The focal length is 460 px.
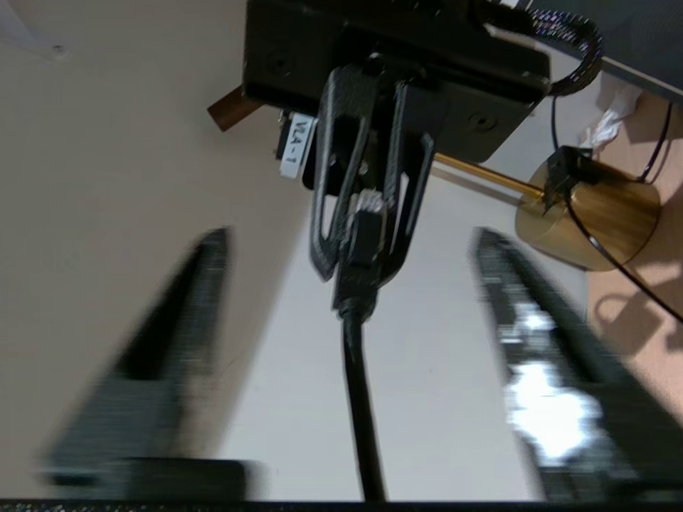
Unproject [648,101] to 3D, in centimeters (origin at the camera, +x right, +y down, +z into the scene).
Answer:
(39.2, -19.8, 61.5)

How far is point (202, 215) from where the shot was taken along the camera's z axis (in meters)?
0.505

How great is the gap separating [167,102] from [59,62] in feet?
0.456

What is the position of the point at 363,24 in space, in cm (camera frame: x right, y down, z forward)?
(0.7, -8.0, 16.0)

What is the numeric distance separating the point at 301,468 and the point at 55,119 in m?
0.464

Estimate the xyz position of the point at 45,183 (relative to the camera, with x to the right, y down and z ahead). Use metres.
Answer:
(-0.314, -0.077, 0.471)

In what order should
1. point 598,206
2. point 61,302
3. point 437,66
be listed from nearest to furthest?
point 437,66, point 61,302, point 598,206

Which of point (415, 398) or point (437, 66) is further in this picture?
point (415, 398)

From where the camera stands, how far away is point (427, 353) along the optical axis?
19.92 inches

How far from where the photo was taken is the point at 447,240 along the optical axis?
585 millimetres

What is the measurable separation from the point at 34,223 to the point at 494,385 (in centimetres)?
51.2

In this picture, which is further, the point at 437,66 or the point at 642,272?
the point at 642,272

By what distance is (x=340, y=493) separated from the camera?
0.414 m

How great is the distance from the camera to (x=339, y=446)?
434mm

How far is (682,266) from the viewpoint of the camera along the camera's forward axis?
0.488 meters

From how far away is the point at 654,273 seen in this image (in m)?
0.517

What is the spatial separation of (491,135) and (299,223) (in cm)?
35.8

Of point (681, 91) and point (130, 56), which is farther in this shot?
point (130, 56)

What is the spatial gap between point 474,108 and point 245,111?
1.339 feet

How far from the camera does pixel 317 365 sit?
0.464 meters

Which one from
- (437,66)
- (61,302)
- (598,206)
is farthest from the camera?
(598,206)

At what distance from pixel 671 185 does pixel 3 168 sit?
0.728m

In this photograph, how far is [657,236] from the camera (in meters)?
0.530
